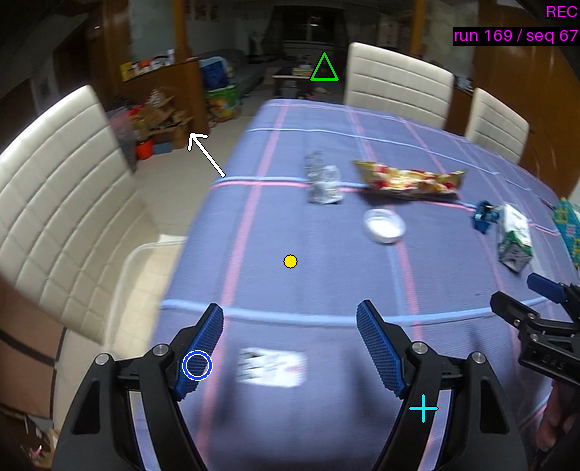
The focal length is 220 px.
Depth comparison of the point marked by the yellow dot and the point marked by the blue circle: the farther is the point marked by the yellow dot.
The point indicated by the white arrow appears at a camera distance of 194 cm.
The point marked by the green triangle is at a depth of 416 cm.
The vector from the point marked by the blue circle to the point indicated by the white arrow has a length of 243 cm.
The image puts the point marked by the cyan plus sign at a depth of 4 cm.
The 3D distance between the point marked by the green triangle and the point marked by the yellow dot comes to 603 cm.
